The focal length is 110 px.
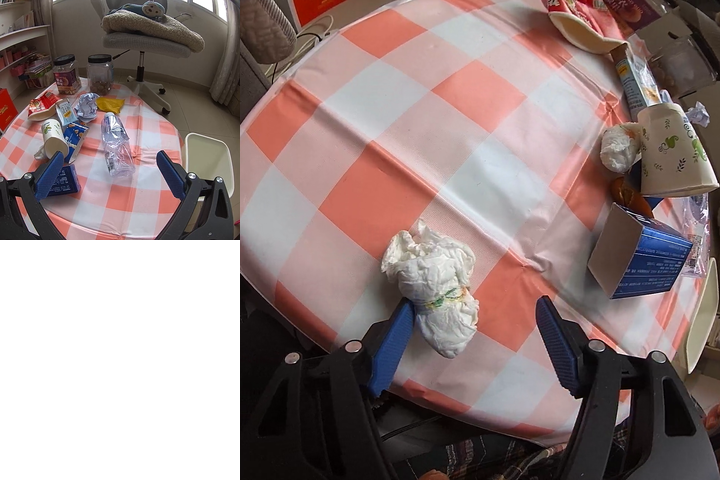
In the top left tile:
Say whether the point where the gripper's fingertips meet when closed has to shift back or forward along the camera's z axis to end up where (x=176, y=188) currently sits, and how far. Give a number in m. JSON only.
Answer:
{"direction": "back", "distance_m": 0.061}

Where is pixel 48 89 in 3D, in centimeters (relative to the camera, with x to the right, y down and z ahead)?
(-38.5, -17.0, 51.4)

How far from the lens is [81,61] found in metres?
1.19

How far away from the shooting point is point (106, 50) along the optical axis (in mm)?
1086

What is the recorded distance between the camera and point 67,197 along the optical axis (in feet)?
0.60

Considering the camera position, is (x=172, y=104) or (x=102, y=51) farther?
(x=102, y=51)

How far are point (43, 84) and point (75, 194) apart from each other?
1.32m

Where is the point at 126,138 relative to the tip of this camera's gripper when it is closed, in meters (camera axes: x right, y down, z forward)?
(0.026, 0.006, 0.140)

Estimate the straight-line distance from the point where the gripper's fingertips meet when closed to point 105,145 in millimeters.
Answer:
130

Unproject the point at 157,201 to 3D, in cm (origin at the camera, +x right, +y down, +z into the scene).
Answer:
(8.4, 17.4, 18.9)

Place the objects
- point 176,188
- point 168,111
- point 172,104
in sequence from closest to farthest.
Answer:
point 176,188
point 168,111
point 172,104

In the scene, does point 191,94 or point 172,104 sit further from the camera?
point 191,94

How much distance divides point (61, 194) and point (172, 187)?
0.20 m

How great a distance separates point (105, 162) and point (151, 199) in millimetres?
140

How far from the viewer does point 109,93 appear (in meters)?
0.47

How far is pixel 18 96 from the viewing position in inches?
38.78

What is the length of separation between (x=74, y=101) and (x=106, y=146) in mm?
267

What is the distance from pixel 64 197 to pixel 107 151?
0.15 meters

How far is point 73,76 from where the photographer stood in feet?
1.38

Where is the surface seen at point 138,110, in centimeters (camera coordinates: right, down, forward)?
(6.5, -3.4, 39.2)

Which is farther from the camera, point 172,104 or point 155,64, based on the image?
point 155,64

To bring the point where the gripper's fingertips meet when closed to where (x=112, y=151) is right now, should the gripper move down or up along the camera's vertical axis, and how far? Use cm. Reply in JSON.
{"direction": "down", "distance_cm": 3.0}

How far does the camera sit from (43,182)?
0.203ft

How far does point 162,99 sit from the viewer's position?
0.76 metres

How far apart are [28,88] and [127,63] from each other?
1312mm

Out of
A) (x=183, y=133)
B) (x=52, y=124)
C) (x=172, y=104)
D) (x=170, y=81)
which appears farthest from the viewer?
(x=170, y=81)

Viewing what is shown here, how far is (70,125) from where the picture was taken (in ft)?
0.91
